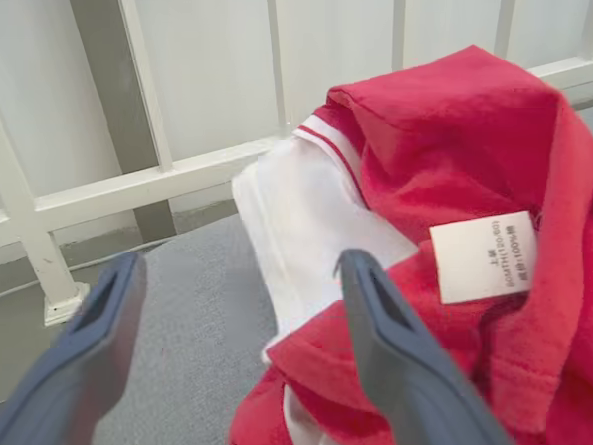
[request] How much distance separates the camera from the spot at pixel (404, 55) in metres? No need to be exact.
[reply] 0.74m
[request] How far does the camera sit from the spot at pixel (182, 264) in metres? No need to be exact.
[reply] 0.32m
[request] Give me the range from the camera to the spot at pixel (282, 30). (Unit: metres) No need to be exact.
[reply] 0.64m
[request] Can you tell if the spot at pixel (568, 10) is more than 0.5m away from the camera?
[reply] yes
